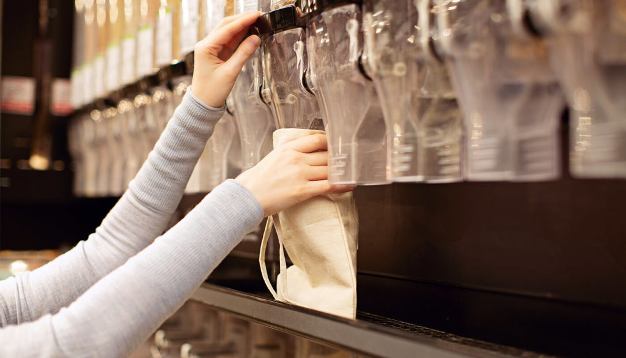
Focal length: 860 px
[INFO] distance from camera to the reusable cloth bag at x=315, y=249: 121.2cm
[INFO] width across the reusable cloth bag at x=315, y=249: 13.6cm
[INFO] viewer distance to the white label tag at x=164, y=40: 166.3cm
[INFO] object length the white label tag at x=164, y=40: 10.4cm
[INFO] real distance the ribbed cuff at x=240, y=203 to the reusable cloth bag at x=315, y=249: 13.6cm
